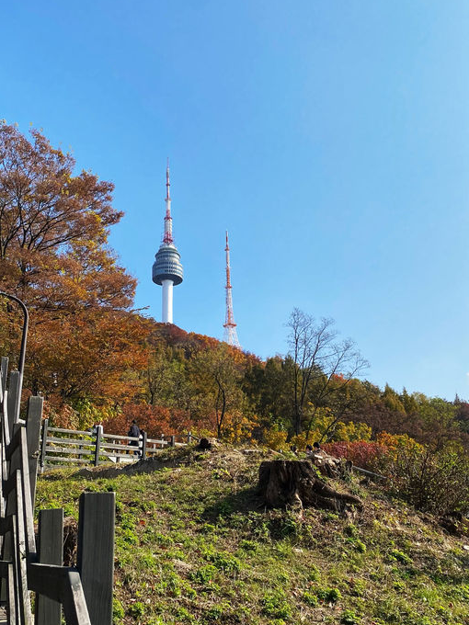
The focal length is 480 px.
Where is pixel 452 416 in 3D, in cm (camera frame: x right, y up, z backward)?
(2793, -1339, -6205)

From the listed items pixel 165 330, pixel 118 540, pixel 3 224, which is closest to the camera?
pixel 118 540

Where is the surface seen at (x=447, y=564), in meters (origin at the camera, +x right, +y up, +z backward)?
(3.82, -4.53, -8.69)

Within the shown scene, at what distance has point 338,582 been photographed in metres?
7.52

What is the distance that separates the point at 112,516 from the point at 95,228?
2346 cm

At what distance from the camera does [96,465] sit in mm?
16339

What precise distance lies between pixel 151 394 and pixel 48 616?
4599 cm

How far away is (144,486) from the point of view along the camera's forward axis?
1127cm

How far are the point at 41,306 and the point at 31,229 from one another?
4311mm

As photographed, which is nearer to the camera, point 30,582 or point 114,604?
point 30,582

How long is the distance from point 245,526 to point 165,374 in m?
39.6

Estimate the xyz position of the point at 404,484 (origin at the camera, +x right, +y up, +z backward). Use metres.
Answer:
(4.31, -4.39, -12.31)

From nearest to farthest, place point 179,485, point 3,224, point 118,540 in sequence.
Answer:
1. point 118,540
2. point 179,485
3. point 3,224

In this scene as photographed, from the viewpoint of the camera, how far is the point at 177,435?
3712cm

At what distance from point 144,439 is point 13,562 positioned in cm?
1646

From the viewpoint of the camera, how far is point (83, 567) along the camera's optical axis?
210 centimetres

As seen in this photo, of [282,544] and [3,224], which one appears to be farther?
[3,224]

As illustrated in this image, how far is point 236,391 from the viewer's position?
47.6m

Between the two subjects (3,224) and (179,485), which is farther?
(3,224)

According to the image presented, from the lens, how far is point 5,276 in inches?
793

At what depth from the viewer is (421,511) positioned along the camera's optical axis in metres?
11.4

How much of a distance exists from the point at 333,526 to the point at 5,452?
6.63 m

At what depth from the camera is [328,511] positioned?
10.2 m
